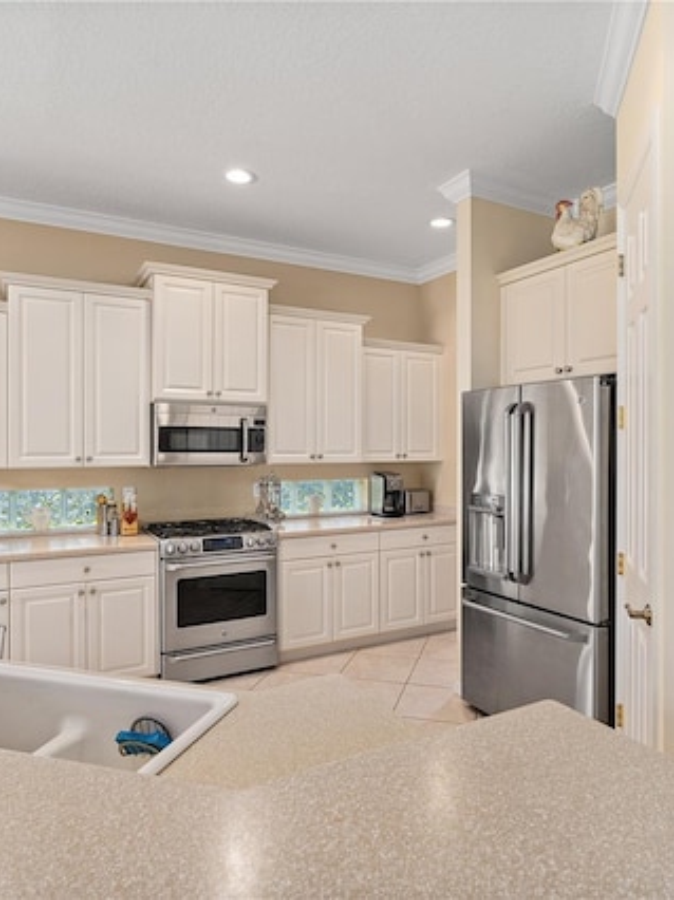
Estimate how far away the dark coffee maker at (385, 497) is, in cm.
472.7
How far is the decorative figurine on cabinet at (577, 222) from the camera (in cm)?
305.3
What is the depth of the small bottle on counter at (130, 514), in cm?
376.4
